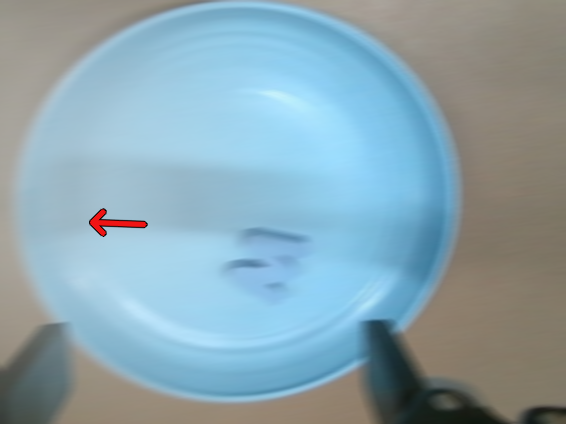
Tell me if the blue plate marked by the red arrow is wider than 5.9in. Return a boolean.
true
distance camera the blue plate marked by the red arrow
approximately 9.4in
